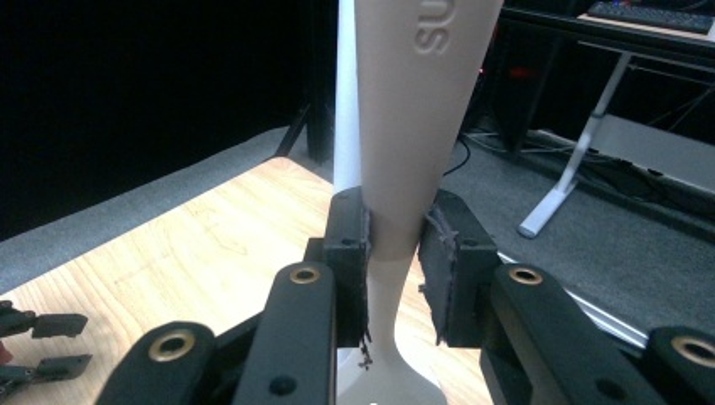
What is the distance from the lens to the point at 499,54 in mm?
1991

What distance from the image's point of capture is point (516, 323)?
60 millimetres

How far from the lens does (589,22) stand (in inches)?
32.74

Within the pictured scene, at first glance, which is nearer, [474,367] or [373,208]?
[373,208]

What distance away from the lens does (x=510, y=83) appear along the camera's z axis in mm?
1855

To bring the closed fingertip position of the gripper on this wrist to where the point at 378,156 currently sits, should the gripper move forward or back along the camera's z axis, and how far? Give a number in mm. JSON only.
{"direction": "back", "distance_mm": 35}

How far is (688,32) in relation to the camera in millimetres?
928

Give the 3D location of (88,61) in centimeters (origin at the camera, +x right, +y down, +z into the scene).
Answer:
(-78.6, -41.2, 106.6)

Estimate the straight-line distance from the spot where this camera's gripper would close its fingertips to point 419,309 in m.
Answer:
0.363

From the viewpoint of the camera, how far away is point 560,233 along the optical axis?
144.5 cm

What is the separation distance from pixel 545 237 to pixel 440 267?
152.9 centimetres

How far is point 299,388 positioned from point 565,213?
174.0 centimetres

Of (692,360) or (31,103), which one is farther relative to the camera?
(31,103)

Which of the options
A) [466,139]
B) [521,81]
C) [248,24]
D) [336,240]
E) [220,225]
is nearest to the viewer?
[336,240]

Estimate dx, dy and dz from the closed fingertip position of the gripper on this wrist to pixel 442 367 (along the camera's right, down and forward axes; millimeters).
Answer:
(83, 170, 279)

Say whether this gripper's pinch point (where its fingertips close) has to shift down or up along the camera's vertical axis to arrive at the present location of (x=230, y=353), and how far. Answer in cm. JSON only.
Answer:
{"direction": "down", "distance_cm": 1.9}

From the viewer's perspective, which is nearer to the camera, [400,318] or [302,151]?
[400,318]

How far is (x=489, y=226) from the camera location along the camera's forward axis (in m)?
1.466

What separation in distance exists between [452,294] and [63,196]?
1477mm

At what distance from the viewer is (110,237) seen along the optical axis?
127.9 cm

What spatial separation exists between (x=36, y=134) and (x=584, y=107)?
220.2 cm

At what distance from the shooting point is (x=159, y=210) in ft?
4.531

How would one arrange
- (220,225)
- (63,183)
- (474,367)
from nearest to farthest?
(474,367), (220,225), (63,183)

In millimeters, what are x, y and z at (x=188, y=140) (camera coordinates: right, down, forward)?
(-653, -237, 1413)

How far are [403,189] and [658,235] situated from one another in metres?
1.818

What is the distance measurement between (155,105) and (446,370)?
1.286 m

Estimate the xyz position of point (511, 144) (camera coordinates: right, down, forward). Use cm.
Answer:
(76.5, -28.5, 180.6)
